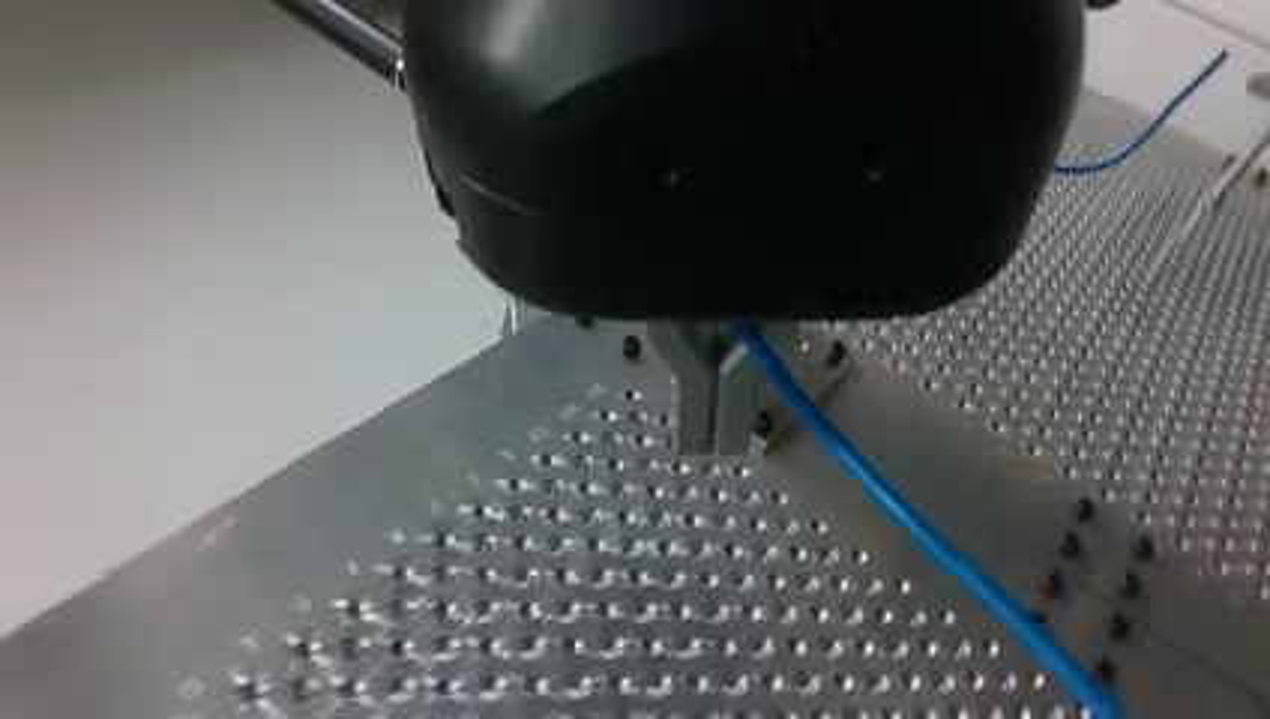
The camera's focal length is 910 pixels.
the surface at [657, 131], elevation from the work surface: 239 mm
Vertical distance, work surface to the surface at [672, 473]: 0 mm
